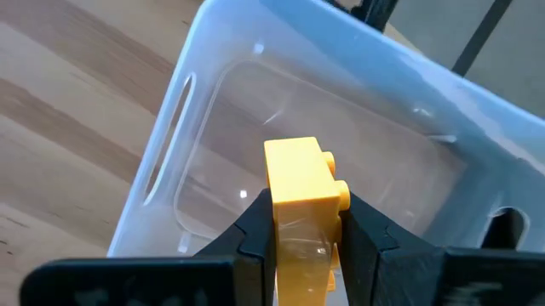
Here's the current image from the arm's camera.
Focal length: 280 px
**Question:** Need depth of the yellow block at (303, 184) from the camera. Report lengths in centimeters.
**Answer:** Around 8.5 cm

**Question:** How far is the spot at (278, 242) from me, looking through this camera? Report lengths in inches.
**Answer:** Around 3.4 in

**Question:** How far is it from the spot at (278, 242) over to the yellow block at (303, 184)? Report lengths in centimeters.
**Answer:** Around 2.0 cm

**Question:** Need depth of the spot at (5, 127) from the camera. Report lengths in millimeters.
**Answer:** Around 151 mm

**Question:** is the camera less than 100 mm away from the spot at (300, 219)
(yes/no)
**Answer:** Yes

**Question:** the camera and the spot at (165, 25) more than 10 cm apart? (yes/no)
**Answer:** Yes

